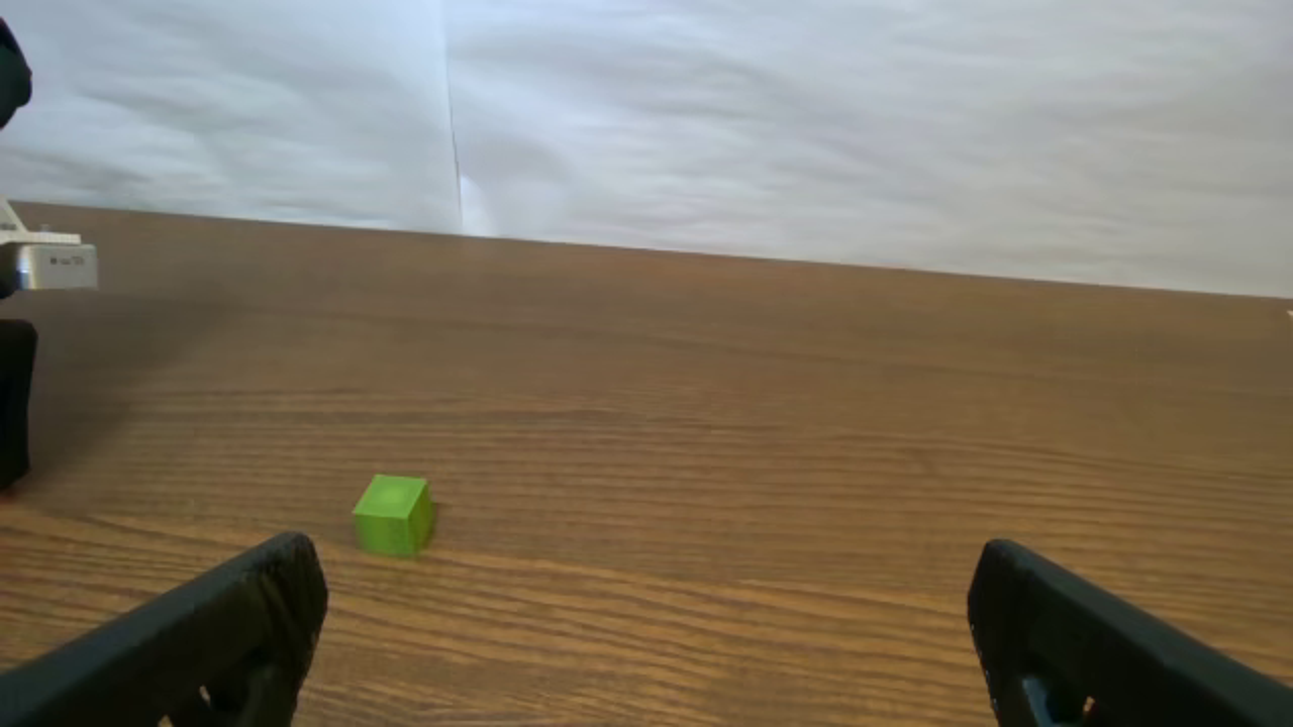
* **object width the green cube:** 1.4 in
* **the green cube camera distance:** 11.9 in
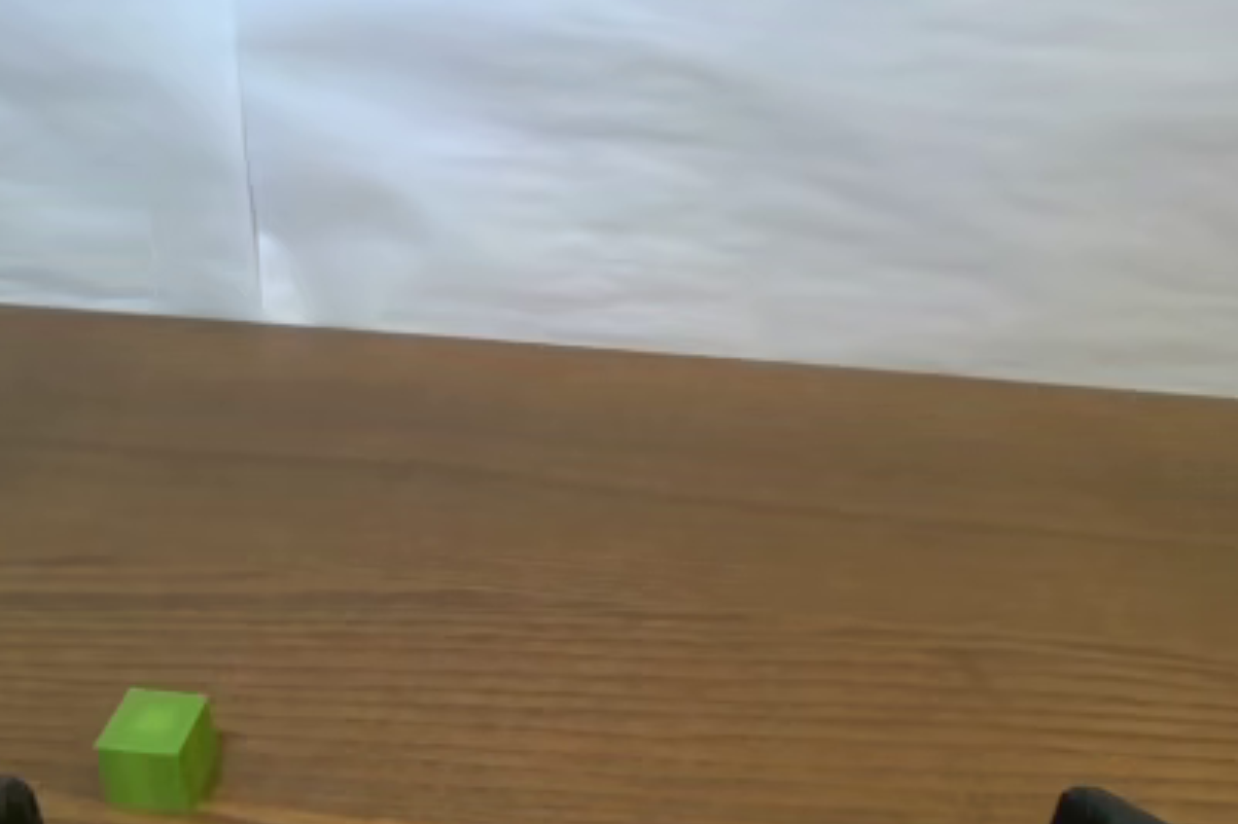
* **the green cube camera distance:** 11.9 in
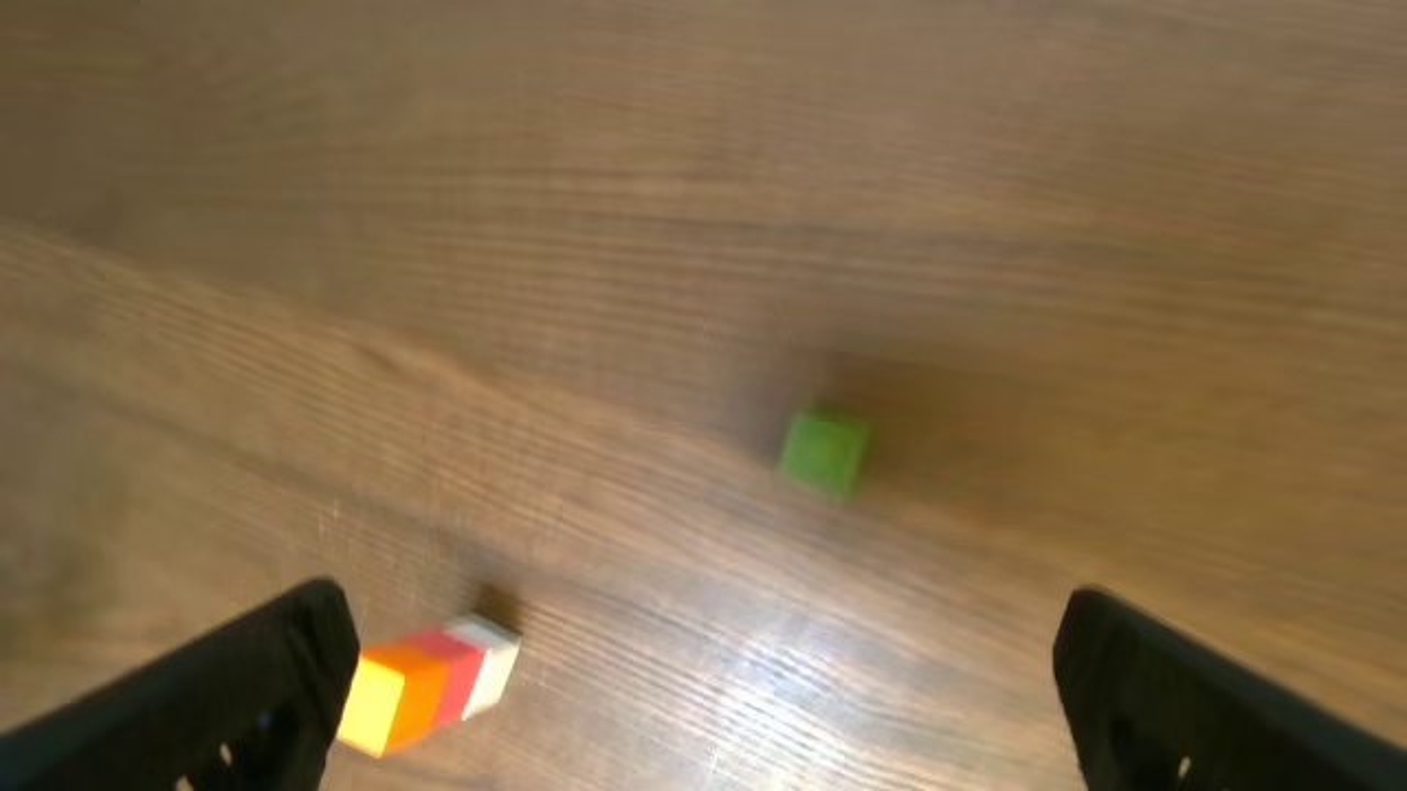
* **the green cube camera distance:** 10.5 in
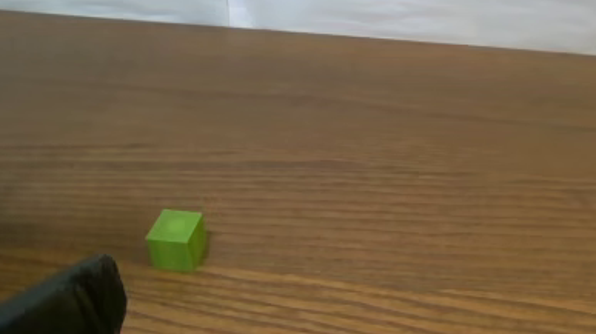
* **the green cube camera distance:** 11.9 in
